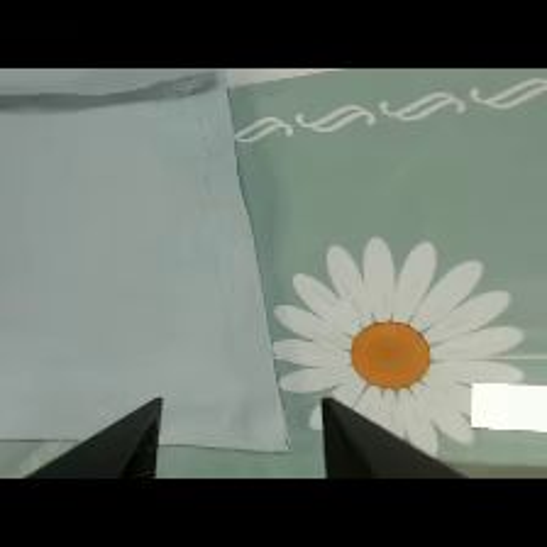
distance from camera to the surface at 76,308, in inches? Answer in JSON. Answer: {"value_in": 12.7}
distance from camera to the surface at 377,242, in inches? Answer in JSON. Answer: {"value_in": 10.4}
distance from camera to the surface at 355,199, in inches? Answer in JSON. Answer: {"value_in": 10.2}
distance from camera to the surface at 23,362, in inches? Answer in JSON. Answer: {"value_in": 13.7}
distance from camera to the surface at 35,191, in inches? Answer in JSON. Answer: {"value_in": 11.8}
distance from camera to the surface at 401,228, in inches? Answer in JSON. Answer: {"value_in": 10.2}
